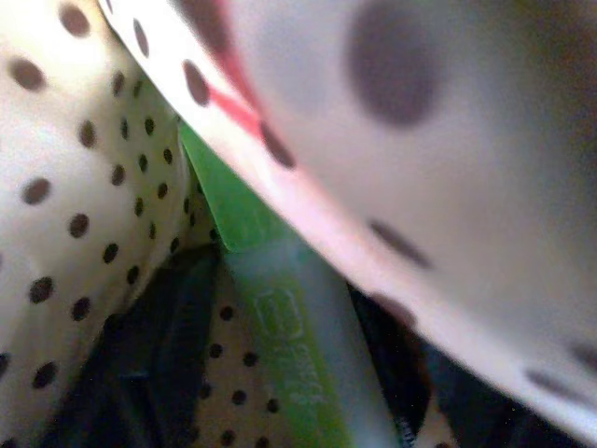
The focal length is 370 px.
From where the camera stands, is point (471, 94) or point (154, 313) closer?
point (471, 94)

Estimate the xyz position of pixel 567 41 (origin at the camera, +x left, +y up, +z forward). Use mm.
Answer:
(-31, 20, 41)

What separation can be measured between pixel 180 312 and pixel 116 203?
2.5cm

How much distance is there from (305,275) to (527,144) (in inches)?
1.89

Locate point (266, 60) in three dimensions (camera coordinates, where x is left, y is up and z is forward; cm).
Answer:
(0.3, 2.1, 4.7)

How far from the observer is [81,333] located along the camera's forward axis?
0.067 meters

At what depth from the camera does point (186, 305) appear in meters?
0.070

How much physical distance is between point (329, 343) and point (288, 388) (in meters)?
0.017

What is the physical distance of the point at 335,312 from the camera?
8.0cm

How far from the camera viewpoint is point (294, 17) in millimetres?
37

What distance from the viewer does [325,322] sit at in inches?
3.15

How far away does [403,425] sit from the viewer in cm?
8.5

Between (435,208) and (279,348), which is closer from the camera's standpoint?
(435,208)

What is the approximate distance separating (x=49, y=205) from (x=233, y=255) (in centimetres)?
3.6

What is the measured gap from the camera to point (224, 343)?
0.306 feet

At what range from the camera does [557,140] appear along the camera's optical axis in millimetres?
44

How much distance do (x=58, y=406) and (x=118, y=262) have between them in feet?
0.087

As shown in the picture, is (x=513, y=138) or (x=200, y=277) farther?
(x=200, y=277)

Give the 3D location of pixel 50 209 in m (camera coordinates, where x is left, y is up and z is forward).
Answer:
(0.040, 0.002, 0.060)

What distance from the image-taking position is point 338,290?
0.266 feet
